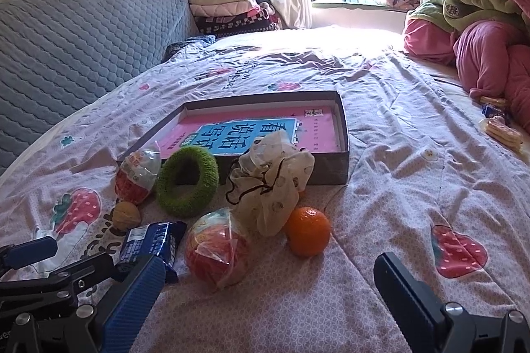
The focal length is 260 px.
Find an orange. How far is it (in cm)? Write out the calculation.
Location: (307, 229)
Opposite edges: (295, 254), (319, 211)
Size in the image = √((319 − 295)² + (254 − 211)²) = 49 px
True size ≈ 4.0 cm
Depth = focal length × true size ÷ size in the image = 260 × 4.0 ÷ 49 = 21.2 cm
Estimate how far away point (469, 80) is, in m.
0.501
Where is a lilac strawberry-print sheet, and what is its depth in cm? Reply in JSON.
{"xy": [302, 346], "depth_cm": 14.4}
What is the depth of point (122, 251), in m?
0.198
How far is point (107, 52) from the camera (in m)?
0.858
